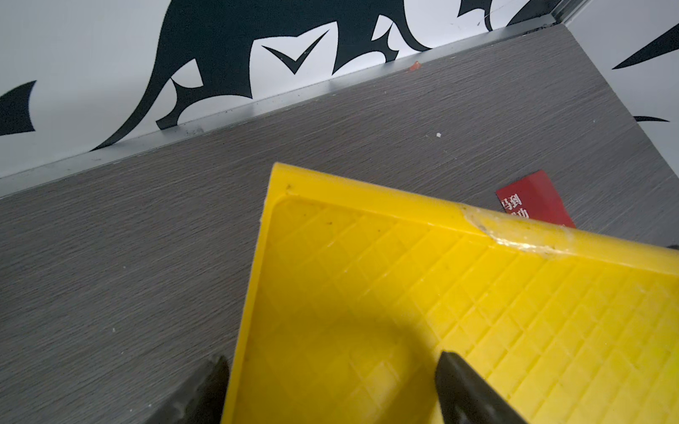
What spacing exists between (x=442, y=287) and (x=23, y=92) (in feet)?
1.138

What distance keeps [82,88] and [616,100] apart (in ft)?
2.624

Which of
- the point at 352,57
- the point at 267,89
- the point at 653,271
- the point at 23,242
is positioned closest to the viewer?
the point at 653,271

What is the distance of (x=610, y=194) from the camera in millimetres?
461

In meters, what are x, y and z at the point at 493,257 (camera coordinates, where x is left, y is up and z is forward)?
(-0.061, -0.017, 0.116)

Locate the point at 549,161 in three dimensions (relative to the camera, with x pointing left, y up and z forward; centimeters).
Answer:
(-32.4, 7.4, 45.1)

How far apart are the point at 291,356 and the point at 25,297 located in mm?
319

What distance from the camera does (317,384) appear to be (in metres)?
0.089

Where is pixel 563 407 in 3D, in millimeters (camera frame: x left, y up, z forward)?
(-81, -67, 107)

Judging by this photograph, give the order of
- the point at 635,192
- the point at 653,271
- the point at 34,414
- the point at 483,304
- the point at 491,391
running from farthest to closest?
the point at 635,192, the point at 34,414, the point at 653,271, the point at 483,304, the point at 491,391

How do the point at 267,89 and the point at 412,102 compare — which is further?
the point at 412,102

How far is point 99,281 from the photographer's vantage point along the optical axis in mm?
265

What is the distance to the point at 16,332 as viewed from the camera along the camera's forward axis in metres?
0.240

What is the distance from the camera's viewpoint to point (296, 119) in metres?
0.367

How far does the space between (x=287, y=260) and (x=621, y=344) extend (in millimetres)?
140

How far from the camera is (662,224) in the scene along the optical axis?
1.541 feet

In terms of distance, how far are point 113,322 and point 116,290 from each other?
1.10 inches

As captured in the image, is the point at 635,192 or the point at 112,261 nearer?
the point at 112,261

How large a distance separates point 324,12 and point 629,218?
53.3cm

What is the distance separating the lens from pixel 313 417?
3.38 inches

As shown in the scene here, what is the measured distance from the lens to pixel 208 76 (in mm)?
312

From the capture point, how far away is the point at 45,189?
0.277m

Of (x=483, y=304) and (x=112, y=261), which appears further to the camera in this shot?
(x=112, y=261)
